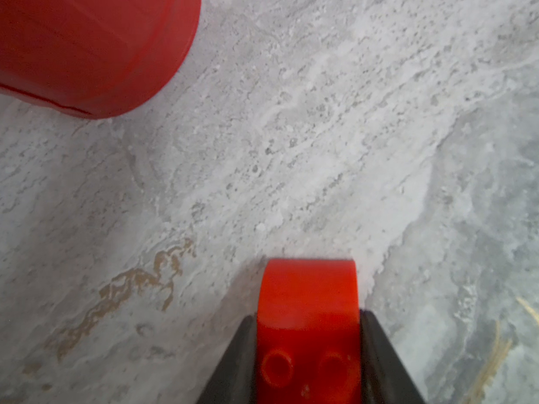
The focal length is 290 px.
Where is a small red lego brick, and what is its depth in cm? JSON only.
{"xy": [308, 357], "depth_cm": 8.0}
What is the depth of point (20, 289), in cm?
12.1
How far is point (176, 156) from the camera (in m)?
0.118
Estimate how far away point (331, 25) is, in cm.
11.7
